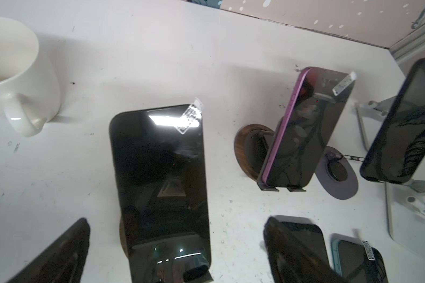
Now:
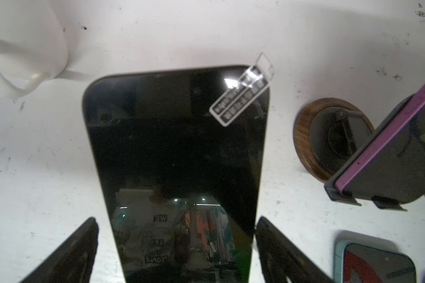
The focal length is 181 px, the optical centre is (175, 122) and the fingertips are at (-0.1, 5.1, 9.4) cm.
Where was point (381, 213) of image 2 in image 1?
[297, 199]
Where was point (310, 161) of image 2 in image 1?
[247, 168]
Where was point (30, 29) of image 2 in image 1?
[43, 87]
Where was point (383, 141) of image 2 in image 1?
[278, 141]
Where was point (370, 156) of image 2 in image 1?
[274, 154]
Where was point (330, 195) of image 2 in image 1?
[260, 187]
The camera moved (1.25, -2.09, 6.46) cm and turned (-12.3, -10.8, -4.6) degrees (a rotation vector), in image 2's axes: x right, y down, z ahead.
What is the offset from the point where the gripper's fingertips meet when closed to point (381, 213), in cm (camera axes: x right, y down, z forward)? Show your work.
Same point in image 1: (297, 199)
Lens distortion: small
Without the rotation = (297, 199) rotated by (12.3, 10.8, 4.6) degrees = (336, 176)
Shift in x = 336 - 381 = -45 px
Pixels from centre = 336 - 175 = 161 px
Depth = (focal length · move right - pixels from centre · move ahead) / shift = (181 · 1.25 - 161 · 6.46) / (-45) = (226.25 - 1040.06) / (-45) = -813.81 / (-45) = 18.1 cm
Right of the camera ≈ 20.7 cm
Down from the camera ≈ 8.6 cm
From the fingertips = (right, down, depth) - fingertips = (20.7, 8.6, 18.1) - (-0.1, 5.1, 9.4) = (20.8, 3.5, 8.7) cm
If I closed now, would that point be between the fingertips? no
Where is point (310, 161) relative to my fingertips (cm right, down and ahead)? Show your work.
Same point in image 1: (247, 168)
Lens distortion: small
Without the rotation = (247, 168) rotated by (12.3, 10.8, 4.6) degrees = (284, 138)
Shift in x = 284 - 310 = -26 px
Pixels from centre = 284 - 175 = 109 px
Depth = (focal length · move right - pixels from centre · move ahead) / shift = (181 · 1.25 - 109 · 6.46) / (-26) = (226.25 - 704.14) / (-26) = -477.89 / (-26) = 18.4 cm
Right of the camera ≈ 13.8 cm
Down from the camera ≈ 3.8 cm
From the fingertips = (right, down, depth) - fingertips = (13.8, 3.8, 18.4) - (-0.1, 5.1, 9.4) = (13.9, -1.3, 9.0) cm
If I closed now, would that point be between the fingertips? no
